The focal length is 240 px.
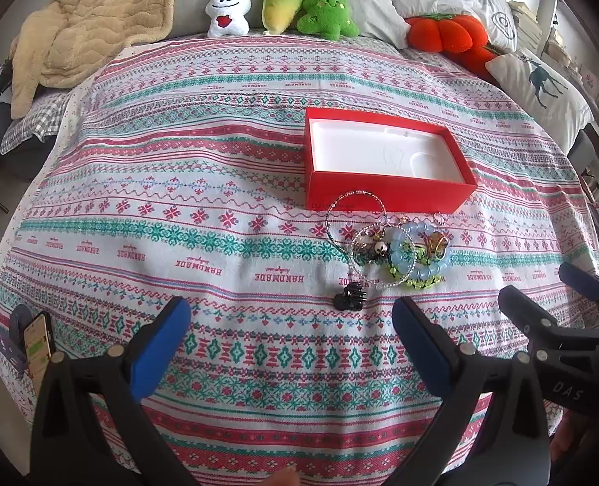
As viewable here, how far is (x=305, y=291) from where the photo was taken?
0.650ft

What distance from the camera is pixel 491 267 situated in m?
0.215

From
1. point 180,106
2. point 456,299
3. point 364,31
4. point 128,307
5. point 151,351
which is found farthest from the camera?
point 364,31

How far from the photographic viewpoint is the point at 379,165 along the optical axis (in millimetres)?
223

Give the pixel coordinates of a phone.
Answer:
(39, 345)

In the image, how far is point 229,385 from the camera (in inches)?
5.87

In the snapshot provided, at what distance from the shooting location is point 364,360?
16.6 centimetres

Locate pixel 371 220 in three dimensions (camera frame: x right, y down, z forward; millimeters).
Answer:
(71, -21, 230)

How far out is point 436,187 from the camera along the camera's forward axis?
0.660 feet

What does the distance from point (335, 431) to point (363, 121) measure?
295 mm

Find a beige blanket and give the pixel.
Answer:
[82,37]

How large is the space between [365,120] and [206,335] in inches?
10.30

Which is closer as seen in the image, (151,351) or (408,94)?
(151,351)

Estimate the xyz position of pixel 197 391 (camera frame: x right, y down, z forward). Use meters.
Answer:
(-0.073, 0.110, 0.141)

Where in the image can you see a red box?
[386,197]

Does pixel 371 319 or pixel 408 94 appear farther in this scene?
pixel 408 94

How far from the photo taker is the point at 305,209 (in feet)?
0.778

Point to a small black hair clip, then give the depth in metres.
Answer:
[351,296], 0.186 metres

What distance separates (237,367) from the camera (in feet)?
0.516

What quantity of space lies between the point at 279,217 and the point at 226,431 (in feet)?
0.631

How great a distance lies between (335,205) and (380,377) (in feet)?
0.524
